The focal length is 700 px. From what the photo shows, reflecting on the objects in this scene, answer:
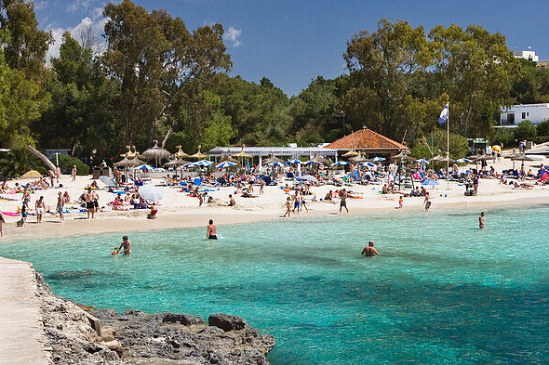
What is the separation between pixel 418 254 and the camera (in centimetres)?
2411

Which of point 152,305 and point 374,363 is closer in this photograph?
point 374,363

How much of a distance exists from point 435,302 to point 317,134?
194 feet

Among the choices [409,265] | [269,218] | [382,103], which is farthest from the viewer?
[382,103]

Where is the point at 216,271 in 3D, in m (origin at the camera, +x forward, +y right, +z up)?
(22.14, -1.78, -2.80)

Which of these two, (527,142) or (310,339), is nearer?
(310,339)

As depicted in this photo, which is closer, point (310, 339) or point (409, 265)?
point (310, 339)

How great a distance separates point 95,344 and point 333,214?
27.4 m

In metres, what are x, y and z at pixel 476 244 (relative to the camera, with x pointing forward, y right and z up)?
(26.31, 7.82, -2.40)

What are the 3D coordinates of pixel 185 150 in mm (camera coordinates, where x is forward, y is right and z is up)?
(64133, -7768, 2776)

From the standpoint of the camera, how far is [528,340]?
13.2 metres

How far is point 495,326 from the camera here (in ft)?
46.9

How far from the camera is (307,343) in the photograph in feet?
45.0

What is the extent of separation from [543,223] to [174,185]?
2450 cm

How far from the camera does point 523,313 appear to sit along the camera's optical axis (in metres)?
15.3

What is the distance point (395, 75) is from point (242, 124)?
67.4ft

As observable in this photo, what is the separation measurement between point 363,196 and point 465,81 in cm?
2422

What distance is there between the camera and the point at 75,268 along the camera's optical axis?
23.0 metres

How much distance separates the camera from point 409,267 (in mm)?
21730

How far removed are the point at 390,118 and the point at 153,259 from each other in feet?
143

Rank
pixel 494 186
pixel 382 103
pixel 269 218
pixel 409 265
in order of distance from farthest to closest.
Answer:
pixel 382 103, pixel 494 186, pixel 269 218, pixel 409 265

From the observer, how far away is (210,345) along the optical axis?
41.7 feet

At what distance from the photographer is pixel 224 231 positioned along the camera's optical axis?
31720 mm
